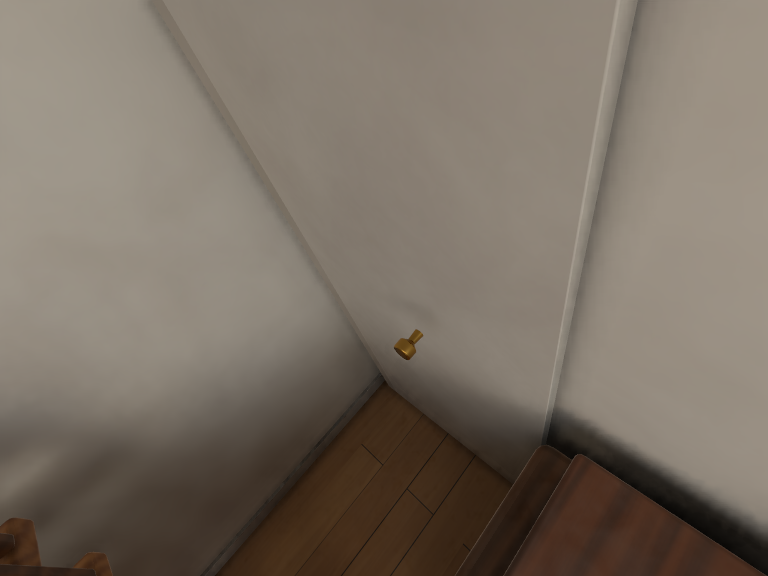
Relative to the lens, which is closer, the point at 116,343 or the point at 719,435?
the point at 719,435

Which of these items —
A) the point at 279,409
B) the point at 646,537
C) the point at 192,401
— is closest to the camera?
the point at 646,537

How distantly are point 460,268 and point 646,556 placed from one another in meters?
0.45

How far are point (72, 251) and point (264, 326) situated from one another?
497 millimetres

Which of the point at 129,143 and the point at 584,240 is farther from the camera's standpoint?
the point at 129,143

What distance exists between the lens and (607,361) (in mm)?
484

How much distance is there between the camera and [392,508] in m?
1.38

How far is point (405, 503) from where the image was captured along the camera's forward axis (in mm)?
1379

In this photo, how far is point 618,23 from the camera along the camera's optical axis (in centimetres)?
21.1

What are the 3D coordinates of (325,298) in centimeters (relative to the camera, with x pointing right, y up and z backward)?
(-19.5, -3.5, -122.7)

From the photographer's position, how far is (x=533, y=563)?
0.51 metres

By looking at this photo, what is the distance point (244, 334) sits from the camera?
1.05 metres

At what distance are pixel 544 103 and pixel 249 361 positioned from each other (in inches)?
41.26

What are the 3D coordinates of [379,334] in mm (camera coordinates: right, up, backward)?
(-14, -141, -1114)

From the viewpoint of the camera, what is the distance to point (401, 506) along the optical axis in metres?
1.38

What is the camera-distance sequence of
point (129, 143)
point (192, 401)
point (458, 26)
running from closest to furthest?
point (458, 26) < point (129, 143) < point (192, 401)

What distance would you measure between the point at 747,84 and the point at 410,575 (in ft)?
4.93

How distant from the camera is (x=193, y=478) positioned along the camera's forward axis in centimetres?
113.9

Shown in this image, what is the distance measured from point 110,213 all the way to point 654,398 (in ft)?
3.10

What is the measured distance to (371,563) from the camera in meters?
1.29

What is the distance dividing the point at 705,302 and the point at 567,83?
0.23 meters

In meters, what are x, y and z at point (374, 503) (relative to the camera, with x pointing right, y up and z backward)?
(-0.036, -0.823, -1.407)
